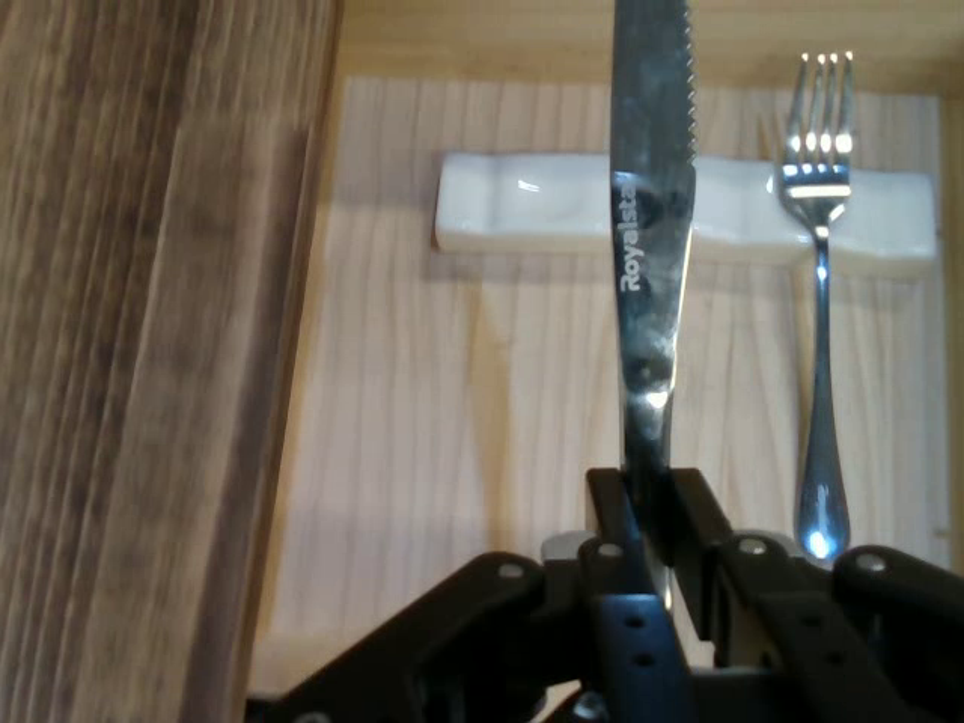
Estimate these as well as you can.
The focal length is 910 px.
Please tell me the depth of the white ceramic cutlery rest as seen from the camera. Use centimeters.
About 40.6 cm
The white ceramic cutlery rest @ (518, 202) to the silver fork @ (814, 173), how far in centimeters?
About 12.5 cm
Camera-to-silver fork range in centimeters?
About 38.8 cm
